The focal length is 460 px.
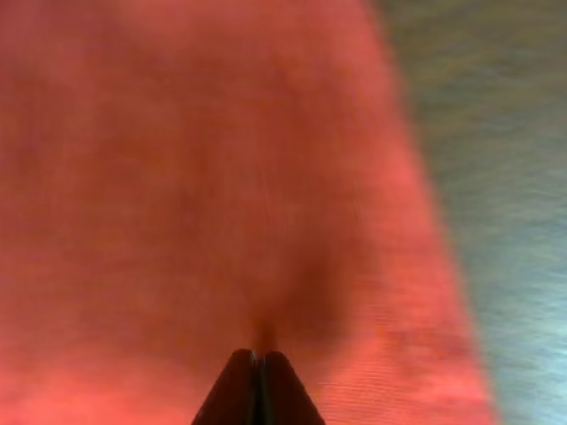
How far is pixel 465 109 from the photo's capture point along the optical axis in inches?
3.28

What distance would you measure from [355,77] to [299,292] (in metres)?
0.044

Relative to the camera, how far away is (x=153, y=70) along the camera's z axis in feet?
0.293

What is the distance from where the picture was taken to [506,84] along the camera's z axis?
0.081 meters

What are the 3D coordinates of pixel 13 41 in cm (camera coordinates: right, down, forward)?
(-5.6, -3.6, 9.2)

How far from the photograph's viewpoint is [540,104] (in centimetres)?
8.2

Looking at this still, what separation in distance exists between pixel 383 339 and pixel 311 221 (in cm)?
2.9

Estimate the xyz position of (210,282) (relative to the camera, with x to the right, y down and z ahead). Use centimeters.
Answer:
(-1.6, 1.5, 9.9)

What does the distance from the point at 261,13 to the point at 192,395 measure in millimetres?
84

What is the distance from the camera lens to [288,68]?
0.281 feet

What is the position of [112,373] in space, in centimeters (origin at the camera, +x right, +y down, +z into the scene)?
(-4.1, 3.9, 10.8)

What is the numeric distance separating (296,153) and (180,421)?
70 millimetres

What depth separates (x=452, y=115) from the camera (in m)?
0.084

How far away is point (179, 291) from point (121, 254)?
1.5 cm

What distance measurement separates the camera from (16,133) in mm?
97

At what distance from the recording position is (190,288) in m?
0.100

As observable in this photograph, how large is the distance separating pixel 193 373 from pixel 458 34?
8.8 centimetres

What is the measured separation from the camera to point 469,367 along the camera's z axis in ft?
0.312
